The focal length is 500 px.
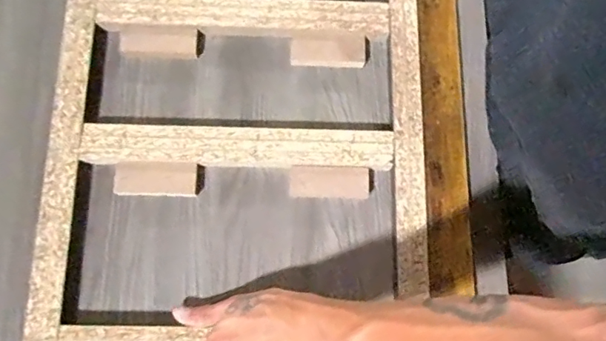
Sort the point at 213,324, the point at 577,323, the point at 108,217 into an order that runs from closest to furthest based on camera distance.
the point at 577,323 → the point at 213,324 → the point at 108,217

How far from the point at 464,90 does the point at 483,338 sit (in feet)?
1.005

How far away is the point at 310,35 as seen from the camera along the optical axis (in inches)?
21.17

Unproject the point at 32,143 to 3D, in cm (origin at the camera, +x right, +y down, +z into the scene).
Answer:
(-28.8, -2.9, 53.1)

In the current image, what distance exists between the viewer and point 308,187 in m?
0.505

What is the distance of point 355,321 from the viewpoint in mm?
375

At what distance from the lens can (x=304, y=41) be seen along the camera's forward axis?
537 mm

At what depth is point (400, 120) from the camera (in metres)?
0.516

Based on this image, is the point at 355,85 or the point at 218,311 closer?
the point at 218,311

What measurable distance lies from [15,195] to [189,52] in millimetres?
234

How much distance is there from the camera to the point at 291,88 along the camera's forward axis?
54.4cm

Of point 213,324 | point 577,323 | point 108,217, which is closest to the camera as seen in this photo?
point 577,323

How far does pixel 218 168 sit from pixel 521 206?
1.021ft

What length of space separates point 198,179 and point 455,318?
0.287 meters

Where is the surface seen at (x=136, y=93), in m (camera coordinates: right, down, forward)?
(-0.177, -0.082, 0.529)

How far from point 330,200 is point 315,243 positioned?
0.155 ft

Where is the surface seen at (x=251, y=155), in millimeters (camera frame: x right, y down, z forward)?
(-52, -15, 499)

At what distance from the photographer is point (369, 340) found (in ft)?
1.185

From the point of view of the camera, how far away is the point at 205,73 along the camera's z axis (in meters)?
0.539

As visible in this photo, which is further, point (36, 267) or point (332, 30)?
point (332, 30)

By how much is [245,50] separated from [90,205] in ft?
0.752

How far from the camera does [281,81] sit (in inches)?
21.43

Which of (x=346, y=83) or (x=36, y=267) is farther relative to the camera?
(x=346, y=83)
